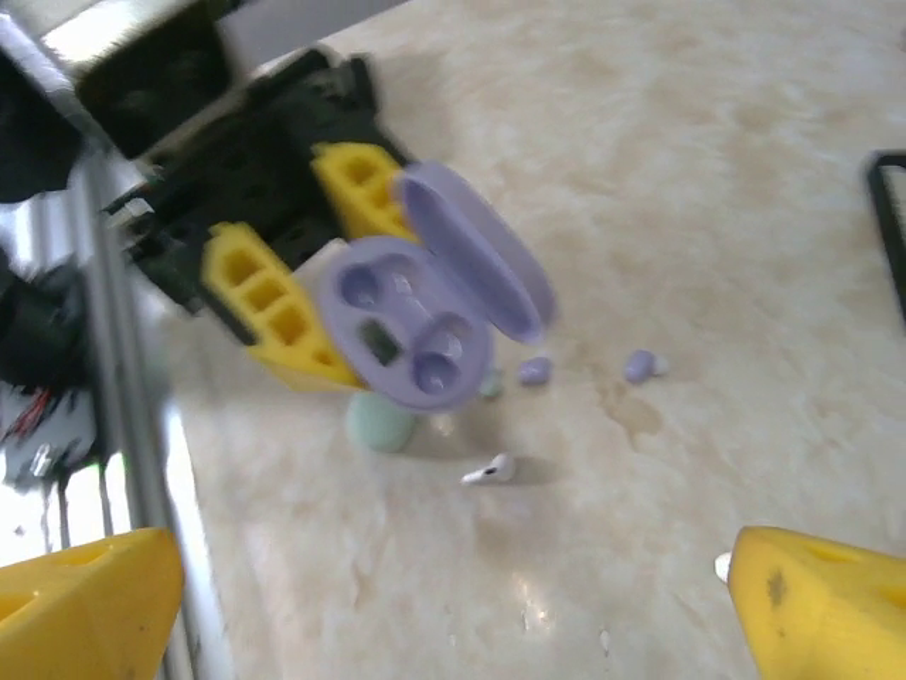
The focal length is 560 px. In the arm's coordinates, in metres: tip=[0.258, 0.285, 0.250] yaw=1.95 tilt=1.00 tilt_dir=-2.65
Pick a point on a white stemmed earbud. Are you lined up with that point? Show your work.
White stemmed earbud: at (499, 471)
Going straight down, the gripper lands at: (529, 637)
Gap right in the image ≈ -0.011 m
Gap up in the image ≈ 0.088 m
Image right, in the arm's axes = (cos(yaw), sin(yaw)) = (cos(1.95), sin(1.95)) = (-0.370, 0.929)
Image up, in the arm's axes = (-sin(yaw), cos(yaw)) = (-0.929, -0.370)
Move = gap right * image right + gap up * image up = -0.011 * (-0.370, 0.929) + 0.088 * (-0.929, -0.370) = (-0.078, -0.043) m
New position = tip + move = (0.258, 0.285) + (-0.078, -0.043) = (0.180, 0.242) m
Distance to move = sqrt((-0.078)^2 + (-0.043)^2) = 0.089 m
Lined up (within 0.02 m)? 0.089 >= 0.02, so no
